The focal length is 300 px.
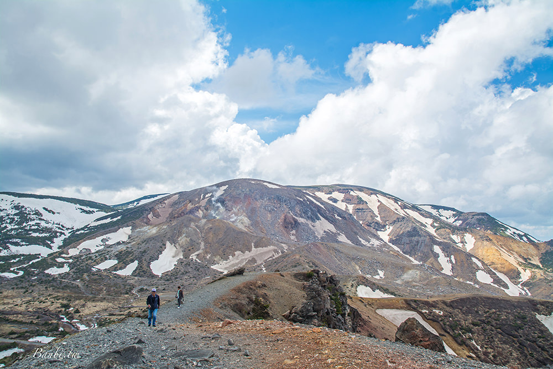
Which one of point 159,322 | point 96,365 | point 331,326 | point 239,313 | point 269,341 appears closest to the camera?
point 96,365

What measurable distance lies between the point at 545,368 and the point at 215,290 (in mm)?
39937

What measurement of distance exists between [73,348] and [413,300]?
6420cm

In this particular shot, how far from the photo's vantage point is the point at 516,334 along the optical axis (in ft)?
177

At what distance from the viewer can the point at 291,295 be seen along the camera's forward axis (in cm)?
2831

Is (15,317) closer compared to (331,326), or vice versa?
(331,326)

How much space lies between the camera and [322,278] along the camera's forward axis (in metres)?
35.6

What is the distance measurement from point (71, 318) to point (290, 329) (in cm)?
4970

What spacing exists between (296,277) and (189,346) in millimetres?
25288

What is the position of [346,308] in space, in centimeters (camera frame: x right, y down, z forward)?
(819, 1457, 3466)

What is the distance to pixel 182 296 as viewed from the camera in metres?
20.0

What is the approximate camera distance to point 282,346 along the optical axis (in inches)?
422

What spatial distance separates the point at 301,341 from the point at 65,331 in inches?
1720

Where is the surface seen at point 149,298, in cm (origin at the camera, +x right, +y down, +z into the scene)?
(-602, 538, 1398)

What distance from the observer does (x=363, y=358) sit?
917 centimetres

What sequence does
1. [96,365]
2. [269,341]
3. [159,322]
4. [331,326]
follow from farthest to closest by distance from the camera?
[331,326], [159,322], [269,341], [96,365]

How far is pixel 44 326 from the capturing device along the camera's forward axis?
42.8 m

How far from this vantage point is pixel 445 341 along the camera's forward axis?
4750 centimetres

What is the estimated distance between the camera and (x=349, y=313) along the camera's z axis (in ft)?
118

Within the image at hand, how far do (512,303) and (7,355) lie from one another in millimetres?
89826

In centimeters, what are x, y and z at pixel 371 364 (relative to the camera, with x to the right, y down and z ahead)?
(282, 532, 876)

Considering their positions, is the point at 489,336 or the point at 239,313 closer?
the point at 239,313

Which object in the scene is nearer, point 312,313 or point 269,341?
point 269,341
